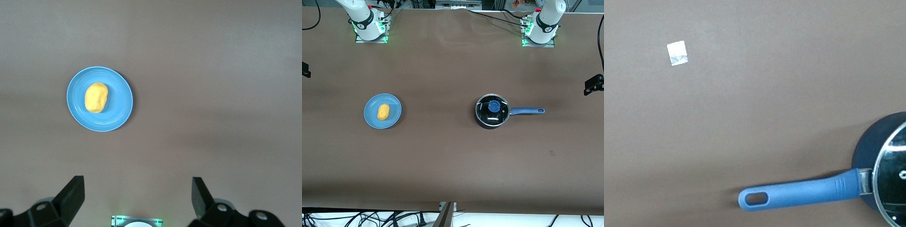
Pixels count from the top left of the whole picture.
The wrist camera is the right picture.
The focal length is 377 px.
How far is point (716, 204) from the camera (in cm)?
55.8
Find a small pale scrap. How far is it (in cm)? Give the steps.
Position in the image: (676, 53)
Opposite edges: (674, 41), (680, 64)
Size in pixels = √((680 − 674)² + (64 − 41)²) = 24 px
Real size ≈ 3.2 cm
Distance = focal length × real size / size in pixels = 377 × 3.2 / 24 = 50.3 cm
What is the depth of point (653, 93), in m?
0.537
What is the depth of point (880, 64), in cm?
53.8
